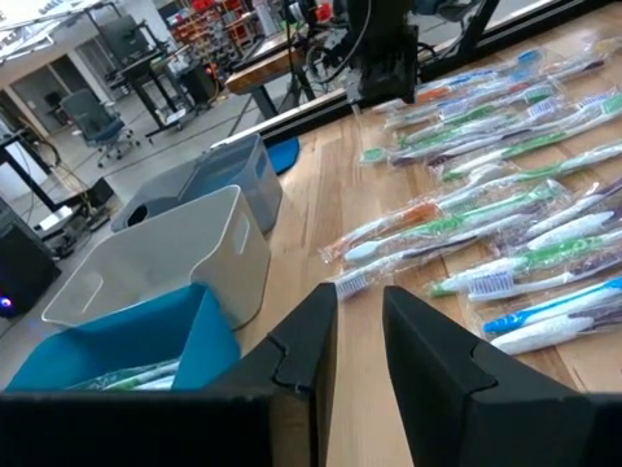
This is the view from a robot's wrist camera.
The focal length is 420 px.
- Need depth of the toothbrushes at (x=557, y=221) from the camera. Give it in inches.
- 12 in.
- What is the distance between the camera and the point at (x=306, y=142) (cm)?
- 70 cm.
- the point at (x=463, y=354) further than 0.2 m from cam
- Nope.
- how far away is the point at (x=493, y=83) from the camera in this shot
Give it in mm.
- 553 mm.
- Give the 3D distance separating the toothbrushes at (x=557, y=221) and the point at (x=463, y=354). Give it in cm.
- 29 cm.
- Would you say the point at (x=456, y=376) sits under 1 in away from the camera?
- Nope.
